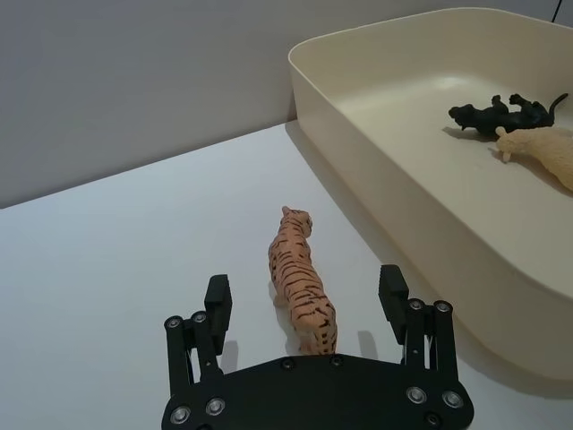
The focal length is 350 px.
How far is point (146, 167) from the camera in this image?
1.131ft

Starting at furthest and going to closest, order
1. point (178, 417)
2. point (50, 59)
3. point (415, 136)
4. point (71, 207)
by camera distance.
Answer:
1. point (415, 136)
2. point (71, 207)
3. point (50, 59)
4. point (178, 417)

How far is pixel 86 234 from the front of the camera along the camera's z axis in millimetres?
278

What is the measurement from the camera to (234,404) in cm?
10.7

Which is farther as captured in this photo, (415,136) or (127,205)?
(415,136)

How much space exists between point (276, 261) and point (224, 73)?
216 mm

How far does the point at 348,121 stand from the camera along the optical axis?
0.237 m

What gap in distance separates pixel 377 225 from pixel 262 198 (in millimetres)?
99

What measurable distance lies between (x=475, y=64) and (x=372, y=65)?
4.91 inches

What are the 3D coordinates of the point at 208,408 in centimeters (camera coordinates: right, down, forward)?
(-2.4, 6.0, 10.6)

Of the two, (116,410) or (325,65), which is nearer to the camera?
(116,410)

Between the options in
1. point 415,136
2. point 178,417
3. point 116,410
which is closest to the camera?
point 178,417

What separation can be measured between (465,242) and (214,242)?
17.6 cm

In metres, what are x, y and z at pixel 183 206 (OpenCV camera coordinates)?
(-0.089, -0.003, 0.301)

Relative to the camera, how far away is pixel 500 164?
307 millimetres

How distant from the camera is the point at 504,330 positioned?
0.553 ft

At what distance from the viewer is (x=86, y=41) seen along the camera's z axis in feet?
0.892

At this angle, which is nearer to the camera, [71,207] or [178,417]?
[178,417]

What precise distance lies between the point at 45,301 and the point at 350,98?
0.336m

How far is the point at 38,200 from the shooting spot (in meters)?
0.312

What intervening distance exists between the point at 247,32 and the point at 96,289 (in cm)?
24.9

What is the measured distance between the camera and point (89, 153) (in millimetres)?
325

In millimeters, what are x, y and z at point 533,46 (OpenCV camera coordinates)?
(240, -160, 342)
